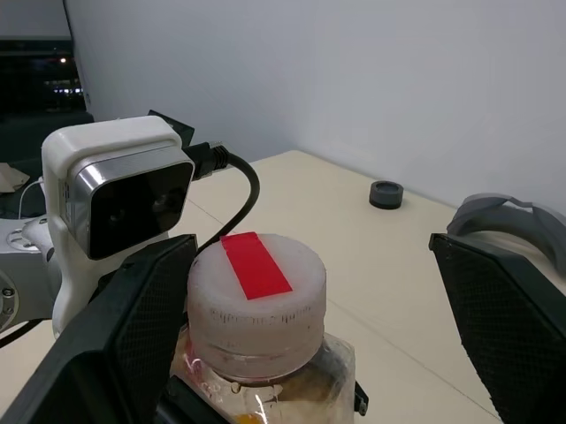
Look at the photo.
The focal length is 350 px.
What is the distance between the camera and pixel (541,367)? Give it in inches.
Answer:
2.4 in
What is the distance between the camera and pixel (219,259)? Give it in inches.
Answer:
4.1 in
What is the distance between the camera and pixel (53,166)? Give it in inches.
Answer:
4.6 in
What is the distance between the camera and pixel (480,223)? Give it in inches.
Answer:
21.9 in
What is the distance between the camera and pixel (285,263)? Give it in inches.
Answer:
4.1 in
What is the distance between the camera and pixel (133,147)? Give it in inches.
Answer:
5.1 in
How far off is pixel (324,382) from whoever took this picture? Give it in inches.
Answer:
4.1 in
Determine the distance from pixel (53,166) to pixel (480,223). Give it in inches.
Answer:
23.3 in
